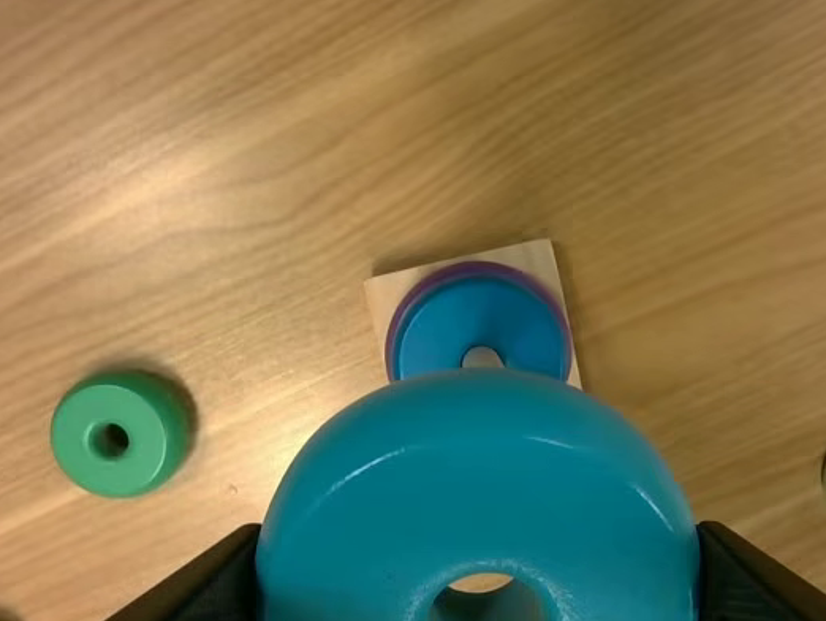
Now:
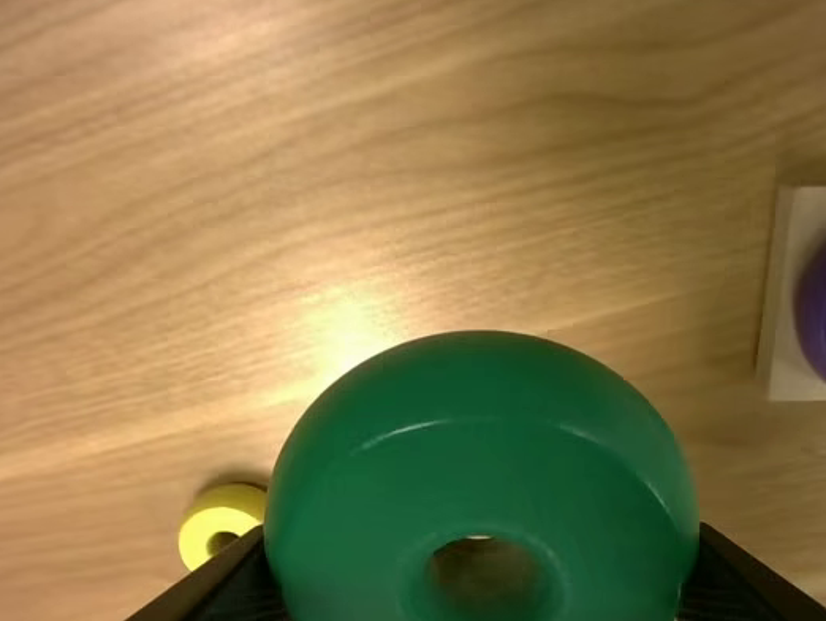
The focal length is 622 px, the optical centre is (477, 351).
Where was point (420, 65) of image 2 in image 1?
[59, 231]
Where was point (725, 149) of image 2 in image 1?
[324, 252]
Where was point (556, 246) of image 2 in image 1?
[206, 355]
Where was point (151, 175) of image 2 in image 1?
out of view
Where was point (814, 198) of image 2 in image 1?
[381, 285]
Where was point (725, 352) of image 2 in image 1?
hidden
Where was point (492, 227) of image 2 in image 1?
[149, 348]
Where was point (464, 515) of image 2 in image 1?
moved
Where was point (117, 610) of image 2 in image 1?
out of view
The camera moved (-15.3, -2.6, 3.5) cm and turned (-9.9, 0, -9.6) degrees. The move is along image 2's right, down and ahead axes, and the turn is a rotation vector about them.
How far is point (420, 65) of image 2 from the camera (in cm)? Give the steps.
Match in image 1: (59, 231)
Lens distortion: small
Without the rotation = (59, 231) rotated by (9.9, 0, 9.6) degrees = (70, 41)
Parallax in x = 70 - 420 = -350 px
Pixels from centre = 70 - 477 = -407 px
Depth = (focal length * move right - pixels from centre * move ahead) / parallax = (622 * (-15.3) - (-407) * 3.5) / (-350) = (-9516.6 - (-1424.5)) / (-350) = -8092.1 / (-350) = 23.1 cm
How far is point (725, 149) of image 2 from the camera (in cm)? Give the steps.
Match in image 1: (324, 252)
Lens distortion: small
Without the rotation = (324, 252) rotated by (9.9, 0, 9.6) degrees = (346, 112)
Parallax in x = 346 - 725 = -379 px
Pixels from centre = 346 - 477 = -131 px
Depth = (focal length * move right - pixels from centre * move ahead) / parallax = (622 * (-15.3) - (-131) * 3.5) / (-379) = (-9516.6 - (-458.5)) / (-379) = -9058.1 / (-379) = 23.9 cm
